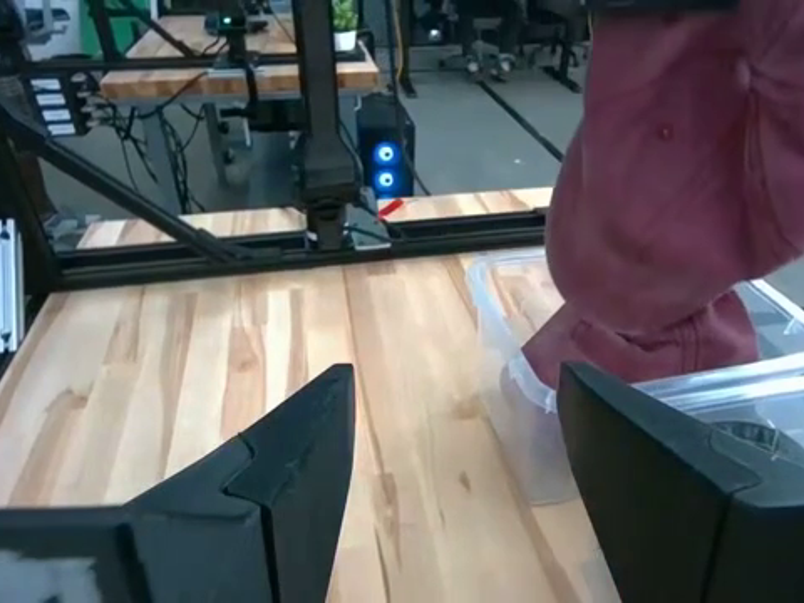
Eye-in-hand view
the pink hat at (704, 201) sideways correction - Right 0.15 meters
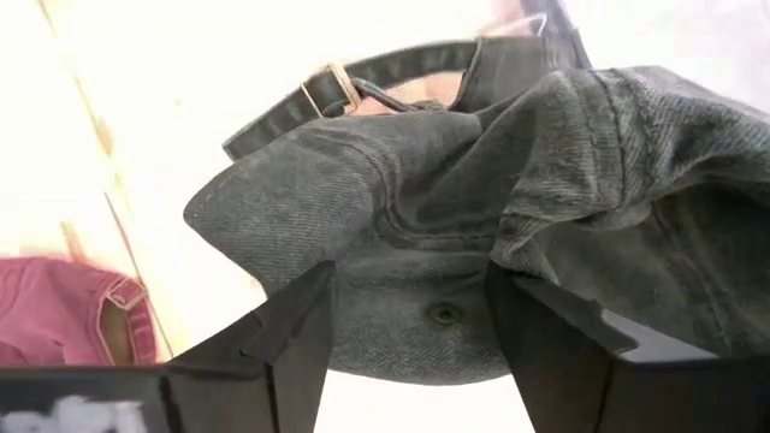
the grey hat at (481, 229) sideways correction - Right 0.02 meters
